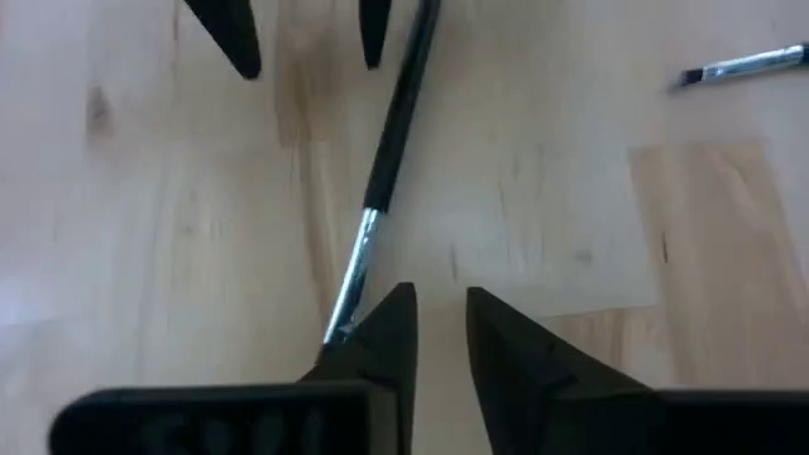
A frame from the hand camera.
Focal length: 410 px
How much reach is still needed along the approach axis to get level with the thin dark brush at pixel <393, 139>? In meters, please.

Roughly 0.035 meters ahead of the tips.

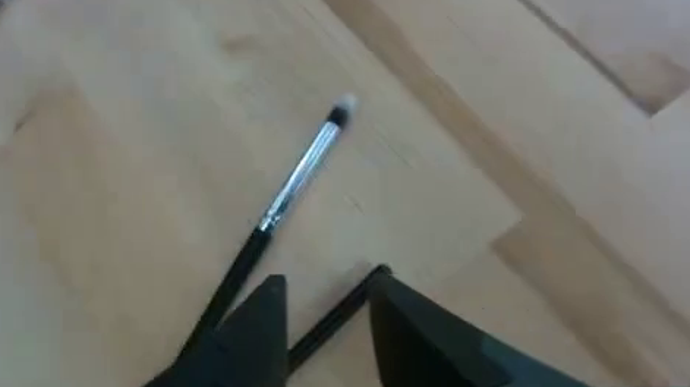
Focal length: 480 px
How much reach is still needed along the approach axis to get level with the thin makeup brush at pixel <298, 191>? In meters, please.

Roughly 0.050 meters ahead of the tips.

